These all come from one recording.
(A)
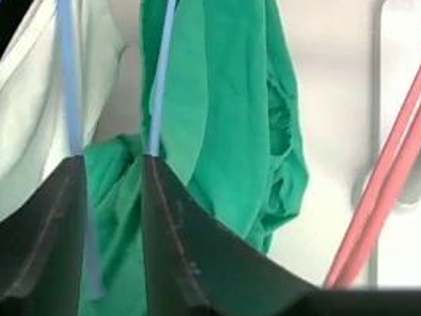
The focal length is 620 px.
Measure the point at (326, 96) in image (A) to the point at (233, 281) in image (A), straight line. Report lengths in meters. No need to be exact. 0.50
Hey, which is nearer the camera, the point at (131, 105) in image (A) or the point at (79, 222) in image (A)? point at (79, 222) in image (A)
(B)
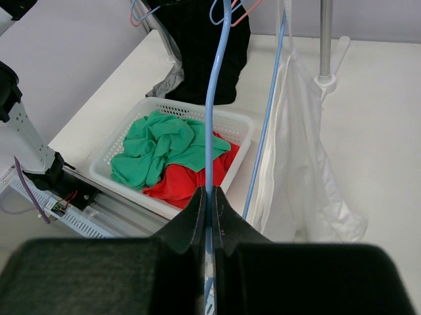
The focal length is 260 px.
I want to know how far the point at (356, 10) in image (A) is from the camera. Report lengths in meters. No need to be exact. 0.59
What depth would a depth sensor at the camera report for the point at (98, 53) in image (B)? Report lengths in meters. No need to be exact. 1.02
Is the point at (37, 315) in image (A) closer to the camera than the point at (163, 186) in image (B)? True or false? True.
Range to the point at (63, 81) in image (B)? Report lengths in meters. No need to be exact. 0.93
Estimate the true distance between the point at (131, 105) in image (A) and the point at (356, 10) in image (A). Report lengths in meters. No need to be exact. 0.23
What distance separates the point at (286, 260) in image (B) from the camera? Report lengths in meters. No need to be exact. 0.03
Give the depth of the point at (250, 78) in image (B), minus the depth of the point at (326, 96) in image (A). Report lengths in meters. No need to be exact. 0.23
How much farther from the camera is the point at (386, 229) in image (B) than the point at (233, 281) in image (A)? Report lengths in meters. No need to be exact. 0.39
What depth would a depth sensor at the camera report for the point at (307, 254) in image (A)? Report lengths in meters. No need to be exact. 0.52
